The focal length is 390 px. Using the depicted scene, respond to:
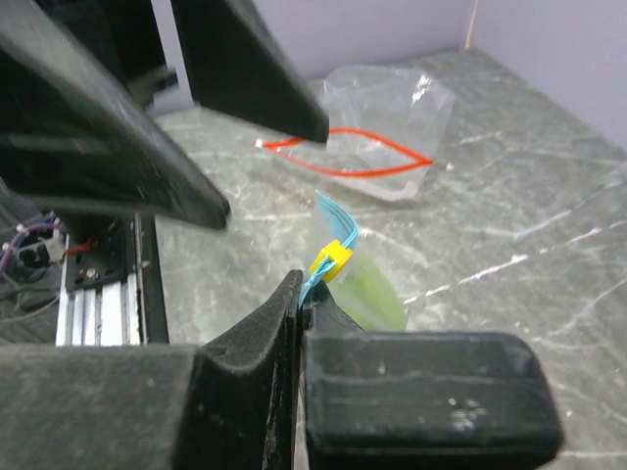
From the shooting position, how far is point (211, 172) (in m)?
0.584

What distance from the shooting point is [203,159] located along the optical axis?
616 mm

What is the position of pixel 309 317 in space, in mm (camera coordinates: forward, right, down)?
(96, -3, 21)

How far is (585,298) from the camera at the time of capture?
43.2cm

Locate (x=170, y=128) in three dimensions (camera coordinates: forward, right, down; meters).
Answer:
(0.673, -0.263, -0.182)

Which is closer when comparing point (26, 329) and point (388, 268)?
point (388, 268)

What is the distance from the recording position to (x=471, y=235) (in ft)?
1.628

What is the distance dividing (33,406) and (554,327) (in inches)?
18.78

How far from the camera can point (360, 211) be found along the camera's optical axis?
20.89 inches

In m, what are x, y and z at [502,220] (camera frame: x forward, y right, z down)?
(0.509, 0.241, -0.015)

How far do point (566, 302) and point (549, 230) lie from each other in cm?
10.6

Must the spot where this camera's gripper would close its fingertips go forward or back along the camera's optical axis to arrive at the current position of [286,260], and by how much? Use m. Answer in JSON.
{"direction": "forward", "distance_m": 0.331}

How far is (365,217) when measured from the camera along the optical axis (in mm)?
522

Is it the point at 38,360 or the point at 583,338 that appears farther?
the point at 583,338

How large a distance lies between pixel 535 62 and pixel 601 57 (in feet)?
0.424

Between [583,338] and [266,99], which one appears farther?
[583,338]

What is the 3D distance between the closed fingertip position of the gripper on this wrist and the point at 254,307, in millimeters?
308

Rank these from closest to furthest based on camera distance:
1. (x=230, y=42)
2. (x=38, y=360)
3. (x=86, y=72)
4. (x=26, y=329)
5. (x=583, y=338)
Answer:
(x=38, y=360) → (x=86, y=72) → (x=230, y=42) → (x=583, y=338) → (x=26, y=329)

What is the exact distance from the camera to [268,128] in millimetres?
172

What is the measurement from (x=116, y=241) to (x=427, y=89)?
18.23 inches

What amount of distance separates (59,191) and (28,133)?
21mm

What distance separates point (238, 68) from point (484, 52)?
2.684 ft

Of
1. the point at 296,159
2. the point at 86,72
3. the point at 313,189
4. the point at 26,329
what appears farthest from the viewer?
the point at 26,329

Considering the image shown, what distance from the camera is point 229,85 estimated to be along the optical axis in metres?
0.168

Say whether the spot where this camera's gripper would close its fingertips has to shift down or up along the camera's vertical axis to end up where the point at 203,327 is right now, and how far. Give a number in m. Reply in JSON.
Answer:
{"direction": "down", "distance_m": 0.089}

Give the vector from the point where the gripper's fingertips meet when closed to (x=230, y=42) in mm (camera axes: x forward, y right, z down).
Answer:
(5, -33, -93)

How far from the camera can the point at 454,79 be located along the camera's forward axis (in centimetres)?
74.4
